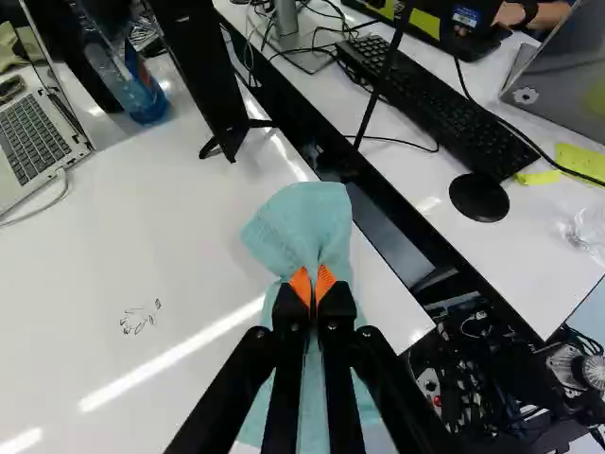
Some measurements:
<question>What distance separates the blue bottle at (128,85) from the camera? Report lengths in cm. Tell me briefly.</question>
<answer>38.4 centimetres or so.</answer>
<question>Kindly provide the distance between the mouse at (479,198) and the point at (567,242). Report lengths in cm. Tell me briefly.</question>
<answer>approx 13.5 centimetres</answer>
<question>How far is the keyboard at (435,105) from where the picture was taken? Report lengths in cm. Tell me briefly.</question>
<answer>Maybe 40.3 centimetres.</answer>
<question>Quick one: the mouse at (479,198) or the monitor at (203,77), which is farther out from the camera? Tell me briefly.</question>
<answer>Probably the mouse.</answer>
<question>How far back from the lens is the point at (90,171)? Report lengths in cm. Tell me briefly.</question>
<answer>Looks like 39.8 centimetres.</answer>
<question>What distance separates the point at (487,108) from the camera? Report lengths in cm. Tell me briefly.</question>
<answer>The depth is 43.0 centimetres.</answer>
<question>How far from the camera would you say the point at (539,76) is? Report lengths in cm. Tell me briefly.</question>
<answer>The point at (539,76) sits about 35.5 centimetres away.</answer>
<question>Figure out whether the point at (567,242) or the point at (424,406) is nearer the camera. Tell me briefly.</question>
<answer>The point at (424,406), I think.</answer>
